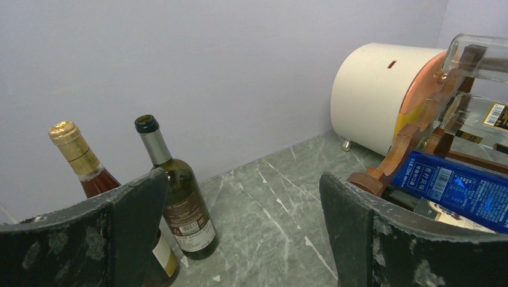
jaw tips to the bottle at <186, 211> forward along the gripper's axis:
0.095 m
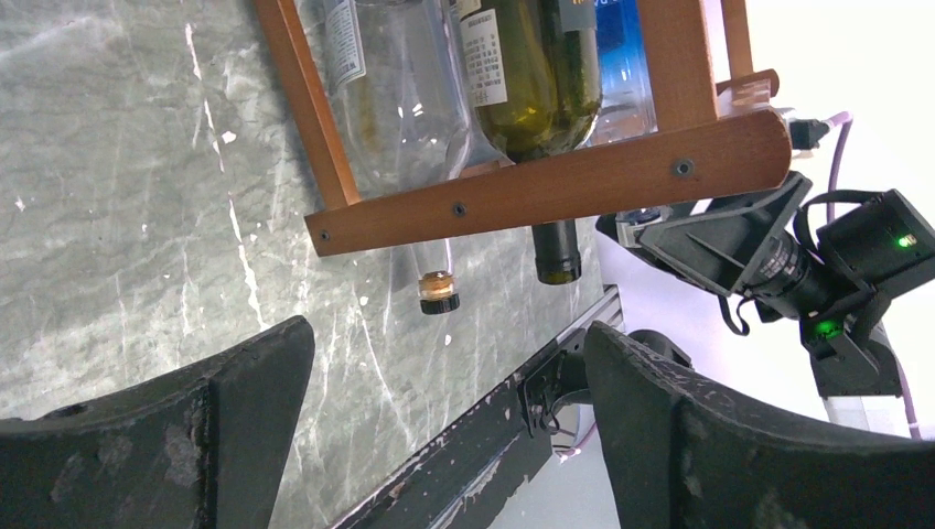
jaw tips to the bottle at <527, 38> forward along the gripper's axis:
0.163 m
